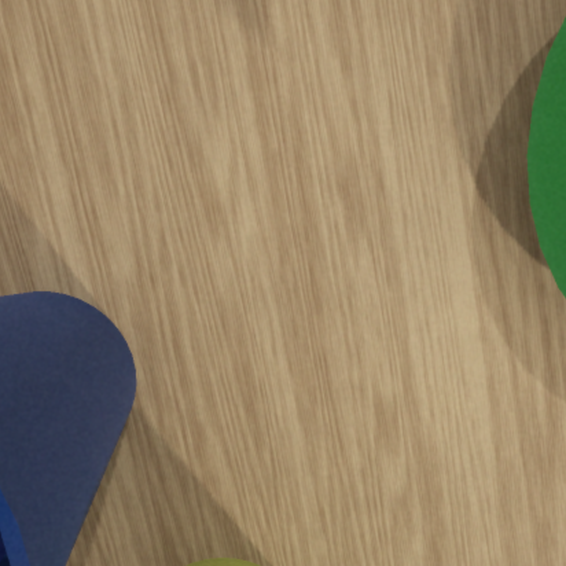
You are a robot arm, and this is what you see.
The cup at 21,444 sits 10.0 centimetres from the camera.
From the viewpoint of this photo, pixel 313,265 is 17.6 centimetres away.
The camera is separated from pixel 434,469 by 18.7 centimetres.
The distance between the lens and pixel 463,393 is 18.1 centimetres.
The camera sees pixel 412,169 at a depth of 16.9 centimetres.
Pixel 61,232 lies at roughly 17.8 centimetres from the camera.
